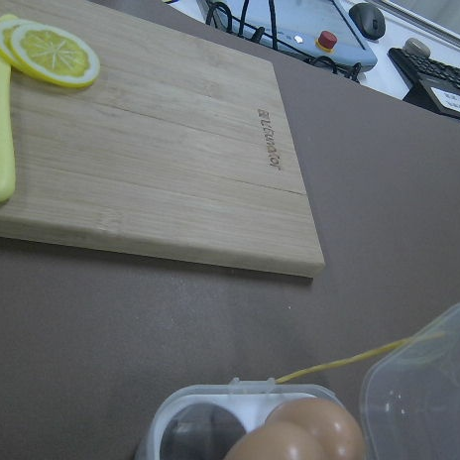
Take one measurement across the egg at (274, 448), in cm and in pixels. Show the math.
Actual size ≈ 3.4 cm
Edges: (231, 448), (321, 448)
Size in the image = 321 − 231 = 90 px
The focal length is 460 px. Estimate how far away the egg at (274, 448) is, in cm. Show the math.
Distance = focal length × actual size ÷ size in the image = 460 × 3.4 ÷ 90 = 17.4 cm
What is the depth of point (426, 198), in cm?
45.3
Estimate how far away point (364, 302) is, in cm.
33.0
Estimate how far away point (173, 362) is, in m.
0.243
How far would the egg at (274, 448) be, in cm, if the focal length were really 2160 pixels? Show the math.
Distance = focal length × actual size ÷ size in the image = 2160 × 3.4 ÷ 90 = 81.6 cm
